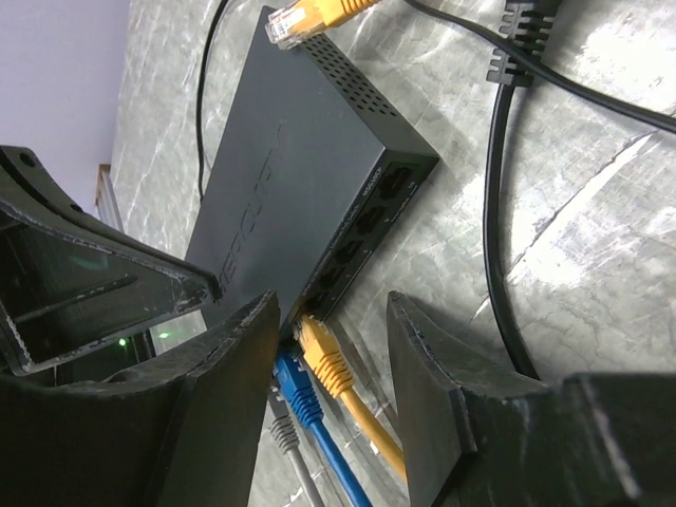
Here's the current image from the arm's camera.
- Report the point-to-point distance between the blue plug at (297,386) and the black lead at (496,211). Measure in inches. Roughly is fine. Just the number.
= 4
- Report the point-to-point distance between pixel (32,264) and the grey plug at (283,433). Measure in inches. Roughly is fine. Just the number.
= 5
- Report the point-to-point distance between pixel (248,85) and pixel (394,166). Measure in inches. Roughly is fine. Just the number.
= 4
- Report the point-to-point distance between pixel (402,345) and pixel (116,244). Measure in inches. Roughly is fine. Just the number.
= 6
- Report the point-to-point distance between pixel (160,257) and pixel (405,344). Measure in inches. Roughly is fine. Just the number.
= 5
- Say whether pixel (160,257) sits closer to the lens than the black lead at (496,211) does. Write 1 for yes and 0 for no.
= 0
- Which one is more distant from the lens: the blue plug at (297,386) or pixel (405,344)?
= blue plug at (297,386)
